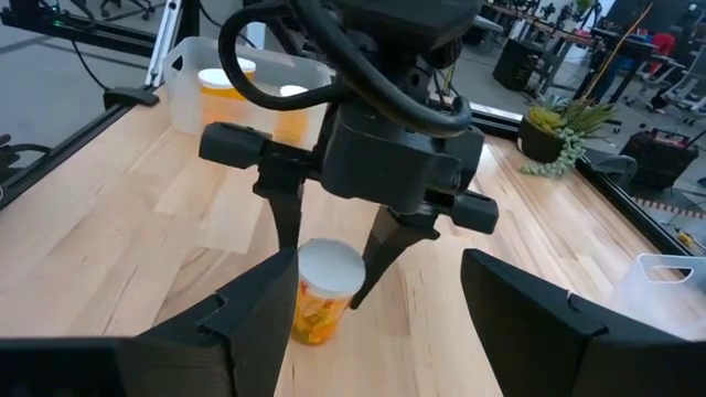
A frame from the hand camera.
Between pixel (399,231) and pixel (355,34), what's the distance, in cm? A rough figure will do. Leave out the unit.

12

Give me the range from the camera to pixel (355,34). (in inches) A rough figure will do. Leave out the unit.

6

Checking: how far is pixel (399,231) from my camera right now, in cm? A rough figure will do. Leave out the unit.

22

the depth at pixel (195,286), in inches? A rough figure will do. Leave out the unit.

11

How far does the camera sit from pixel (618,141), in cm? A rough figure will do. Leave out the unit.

362

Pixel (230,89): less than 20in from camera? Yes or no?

Yes

